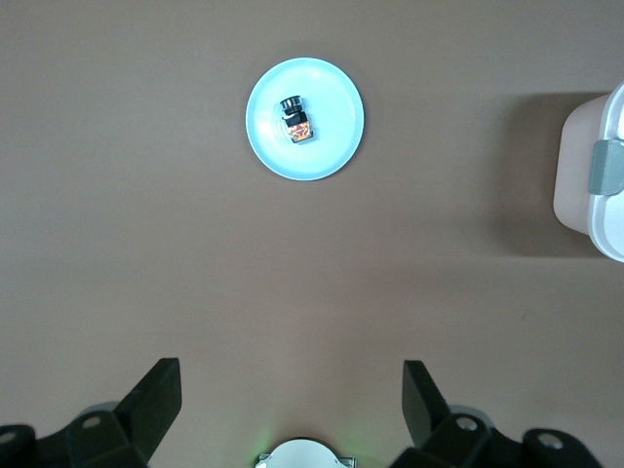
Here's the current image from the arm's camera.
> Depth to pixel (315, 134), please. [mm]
I'd estimate 605 mm.
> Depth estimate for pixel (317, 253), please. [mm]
Close to 649 mm.
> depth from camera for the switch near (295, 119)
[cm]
Maybe 57.8 cm.
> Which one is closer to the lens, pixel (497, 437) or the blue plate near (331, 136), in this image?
Pixel (497, 437), it seems.
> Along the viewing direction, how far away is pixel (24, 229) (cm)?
That's 67.5 cm.
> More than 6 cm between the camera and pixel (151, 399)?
yes
